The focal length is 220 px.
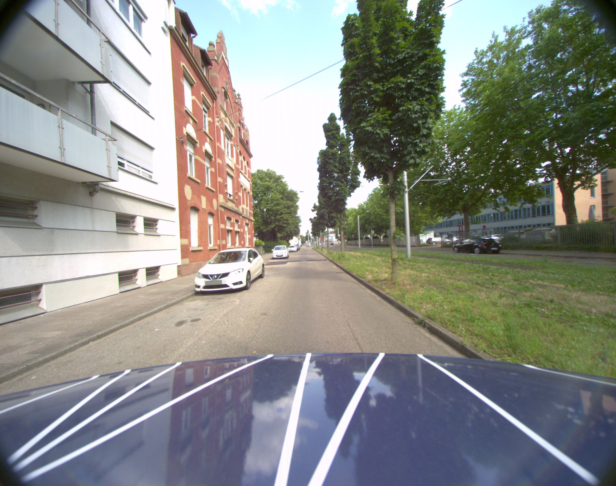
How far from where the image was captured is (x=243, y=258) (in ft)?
30.2

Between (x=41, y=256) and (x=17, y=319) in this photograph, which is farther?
(x=41, y=256)

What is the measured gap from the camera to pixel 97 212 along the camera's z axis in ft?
22.2

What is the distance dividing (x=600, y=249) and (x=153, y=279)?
26517 mm

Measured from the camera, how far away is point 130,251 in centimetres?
797

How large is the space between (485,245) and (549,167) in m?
7.06

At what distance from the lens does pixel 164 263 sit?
9.85 metres

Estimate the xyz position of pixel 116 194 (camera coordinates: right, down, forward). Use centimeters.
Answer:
(-658, -174, 739)

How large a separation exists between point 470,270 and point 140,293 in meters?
13.4

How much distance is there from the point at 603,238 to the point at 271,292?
22.6m

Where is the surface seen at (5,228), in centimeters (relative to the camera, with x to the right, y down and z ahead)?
(-672, -38, 478)

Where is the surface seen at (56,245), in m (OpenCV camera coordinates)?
(-6.58, -0.01, 5.63)

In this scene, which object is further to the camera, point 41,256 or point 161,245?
point 161,245

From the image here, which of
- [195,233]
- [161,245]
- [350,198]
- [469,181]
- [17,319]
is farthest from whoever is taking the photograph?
[469,181]

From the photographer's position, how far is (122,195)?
7.72m

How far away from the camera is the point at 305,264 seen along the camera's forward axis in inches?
683

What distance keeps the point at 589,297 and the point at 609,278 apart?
135 inches

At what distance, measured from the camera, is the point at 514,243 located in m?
20.9

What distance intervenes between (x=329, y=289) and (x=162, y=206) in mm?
8270

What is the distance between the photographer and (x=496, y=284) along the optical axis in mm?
6762

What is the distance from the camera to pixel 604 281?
6.53 metres

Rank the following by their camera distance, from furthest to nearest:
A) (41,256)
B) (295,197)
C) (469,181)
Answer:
(295,197), (469,181), (41,256)

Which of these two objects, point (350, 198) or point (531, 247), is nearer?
point (350, 198)
